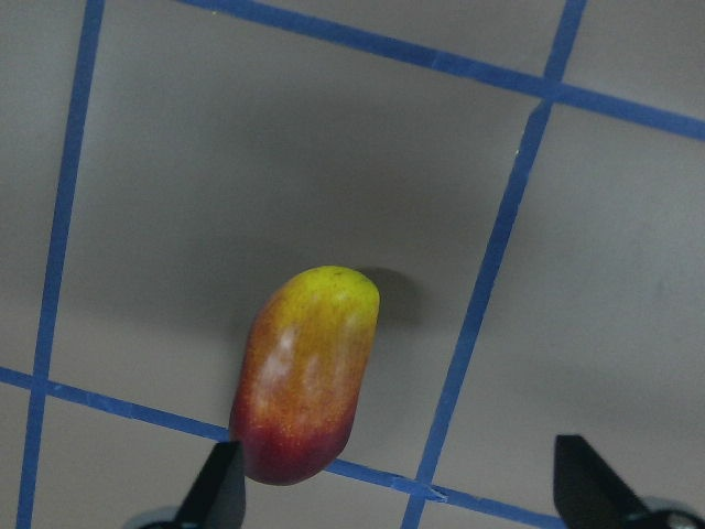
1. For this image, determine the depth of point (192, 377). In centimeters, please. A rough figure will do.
30 centimetres.
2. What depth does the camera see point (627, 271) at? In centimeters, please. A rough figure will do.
About 27 centimetres.
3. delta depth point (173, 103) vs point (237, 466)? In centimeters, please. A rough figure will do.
Around 13 centimetres, I think.
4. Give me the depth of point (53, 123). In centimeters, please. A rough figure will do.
It's 28 centimetres away.
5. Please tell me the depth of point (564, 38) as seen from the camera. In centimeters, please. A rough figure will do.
Approximately 25 centimetres.
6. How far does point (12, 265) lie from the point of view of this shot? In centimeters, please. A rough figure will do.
30 centimetres, roughly.
